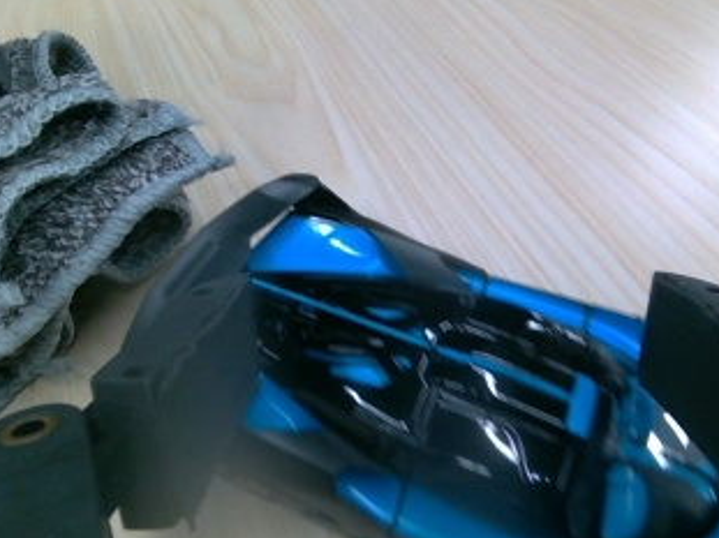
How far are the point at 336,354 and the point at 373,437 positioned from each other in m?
0.018

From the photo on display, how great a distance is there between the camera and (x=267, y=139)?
0.186 m

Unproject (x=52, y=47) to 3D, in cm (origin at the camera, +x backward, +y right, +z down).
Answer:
(-17.1, -9.9, -7.2)

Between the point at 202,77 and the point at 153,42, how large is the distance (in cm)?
3.8

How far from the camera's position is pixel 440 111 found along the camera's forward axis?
192 millimetres

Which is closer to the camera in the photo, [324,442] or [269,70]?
[324,442]

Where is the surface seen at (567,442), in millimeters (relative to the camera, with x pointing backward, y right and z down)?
(-86, 37, 31)

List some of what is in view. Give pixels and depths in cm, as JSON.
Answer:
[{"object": "car", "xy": [435, 398], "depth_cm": 9.1}, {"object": "towel", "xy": [19, 202], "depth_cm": 10.8}]

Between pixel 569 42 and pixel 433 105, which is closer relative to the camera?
pixel 433 105

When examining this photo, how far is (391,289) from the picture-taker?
109 mm

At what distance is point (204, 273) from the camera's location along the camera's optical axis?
4.40 inches

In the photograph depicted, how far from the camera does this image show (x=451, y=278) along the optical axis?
0.111m

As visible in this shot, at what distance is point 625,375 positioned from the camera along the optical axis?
0.097 meters

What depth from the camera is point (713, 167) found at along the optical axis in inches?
6.57

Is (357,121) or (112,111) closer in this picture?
(112,111)

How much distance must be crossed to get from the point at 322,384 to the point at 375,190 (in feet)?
0.283

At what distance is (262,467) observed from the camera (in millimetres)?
97

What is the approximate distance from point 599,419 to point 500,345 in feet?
0.073
